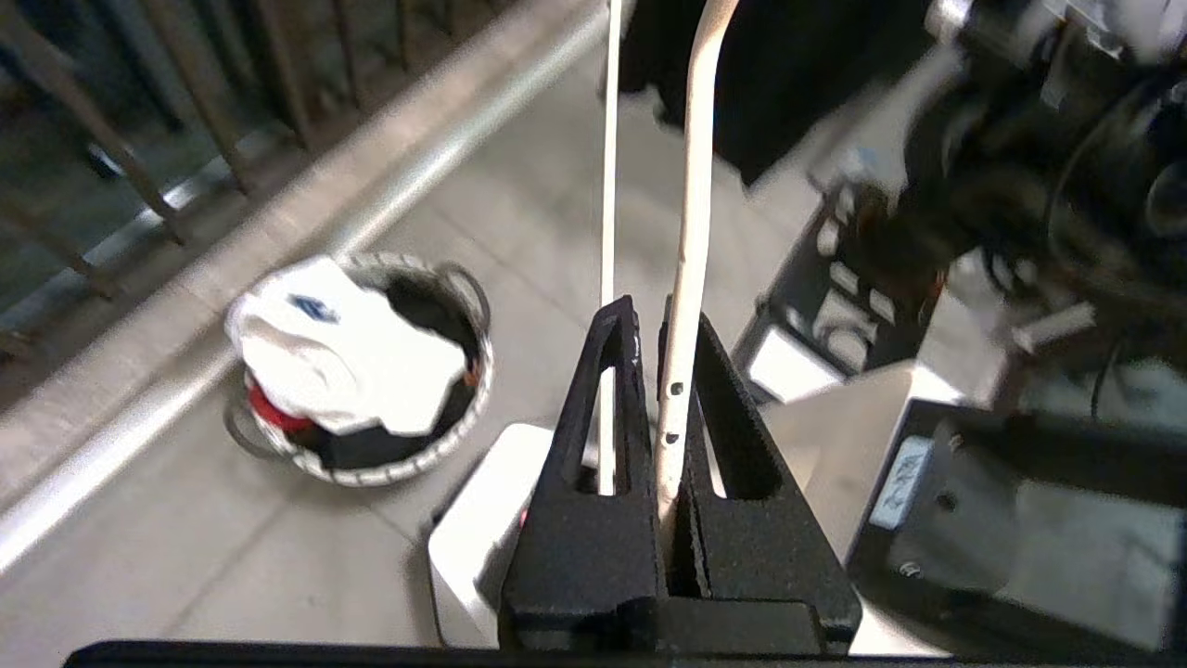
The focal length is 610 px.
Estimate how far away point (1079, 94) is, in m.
0.371
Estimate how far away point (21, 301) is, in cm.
77.6
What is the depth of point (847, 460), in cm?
29.0
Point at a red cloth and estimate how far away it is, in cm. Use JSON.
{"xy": [269, 414], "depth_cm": 87.2}
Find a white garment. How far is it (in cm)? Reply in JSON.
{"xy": [352, 362], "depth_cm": 83.2}
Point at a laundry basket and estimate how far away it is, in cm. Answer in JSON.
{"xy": [389, 473], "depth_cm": 89.9}
